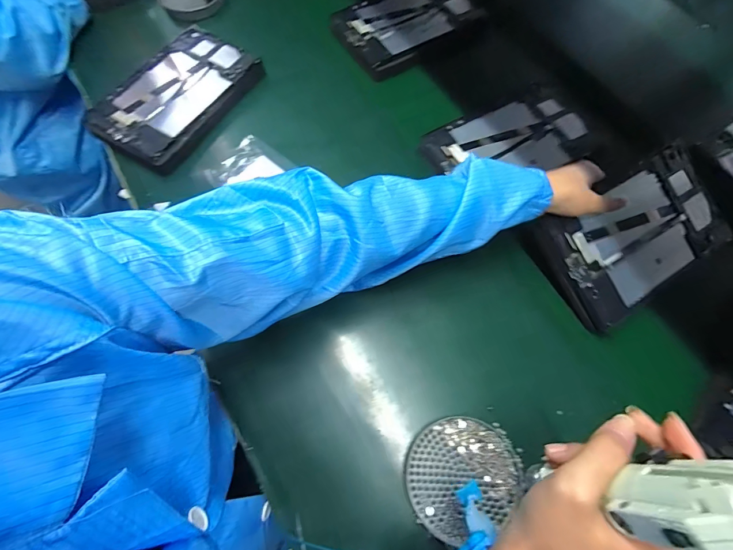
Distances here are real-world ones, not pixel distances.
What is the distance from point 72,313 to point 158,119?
1.506 ft

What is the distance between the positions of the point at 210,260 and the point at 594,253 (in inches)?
16.83

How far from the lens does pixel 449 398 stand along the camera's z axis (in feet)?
1.36

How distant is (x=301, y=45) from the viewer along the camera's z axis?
0.64 metres

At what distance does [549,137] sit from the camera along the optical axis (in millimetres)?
534

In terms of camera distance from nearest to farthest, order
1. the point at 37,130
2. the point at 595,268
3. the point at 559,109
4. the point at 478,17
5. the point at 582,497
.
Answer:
the point at 582,497, the point at 595,268, the point at 559,109, the point at 478,17, the point at 37,130

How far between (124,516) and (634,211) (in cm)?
57.3

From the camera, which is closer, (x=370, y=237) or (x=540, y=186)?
(x=370, y=237)

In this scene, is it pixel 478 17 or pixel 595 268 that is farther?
pixel 478 17

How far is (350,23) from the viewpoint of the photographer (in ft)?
2.04

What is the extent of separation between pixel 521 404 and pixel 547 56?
0.59 meters

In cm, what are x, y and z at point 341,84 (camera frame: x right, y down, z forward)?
(-4.3, -32.4, 61.0)

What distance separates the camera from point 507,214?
0.38 m

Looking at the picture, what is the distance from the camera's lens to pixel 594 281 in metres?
0.42

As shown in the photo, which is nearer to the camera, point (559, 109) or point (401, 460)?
point (401, 460)

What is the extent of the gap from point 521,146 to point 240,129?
430 mm

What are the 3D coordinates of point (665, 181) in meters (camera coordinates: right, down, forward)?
(0.386, -0.120, 0.463)

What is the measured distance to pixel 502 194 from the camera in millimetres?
370

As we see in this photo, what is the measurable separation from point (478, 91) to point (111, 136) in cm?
60.3

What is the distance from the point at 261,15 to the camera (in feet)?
2.13

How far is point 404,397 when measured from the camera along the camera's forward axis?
0.42m

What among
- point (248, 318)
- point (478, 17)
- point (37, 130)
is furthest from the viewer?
point (37, 130)

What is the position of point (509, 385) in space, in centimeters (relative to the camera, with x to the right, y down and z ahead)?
(16.7, 12.9, 42.0)
